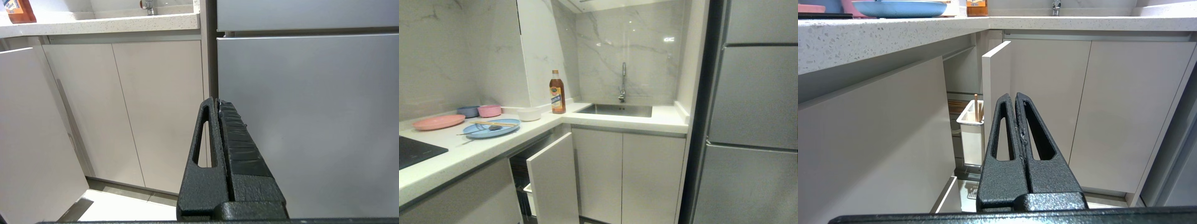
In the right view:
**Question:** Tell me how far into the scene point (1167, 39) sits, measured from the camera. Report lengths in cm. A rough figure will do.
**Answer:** It's about 64 cm away.

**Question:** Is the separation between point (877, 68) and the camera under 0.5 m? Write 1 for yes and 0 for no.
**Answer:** 1

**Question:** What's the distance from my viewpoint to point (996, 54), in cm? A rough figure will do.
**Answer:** Around 48 cm.

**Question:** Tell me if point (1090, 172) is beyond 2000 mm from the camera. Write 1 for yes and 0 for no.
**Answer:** 0

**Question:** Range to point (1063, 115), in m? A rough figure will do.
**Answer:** Estimated at 0.83 m.

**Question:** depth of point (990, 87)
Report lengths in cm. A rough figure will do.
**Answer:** Around 46 cm.

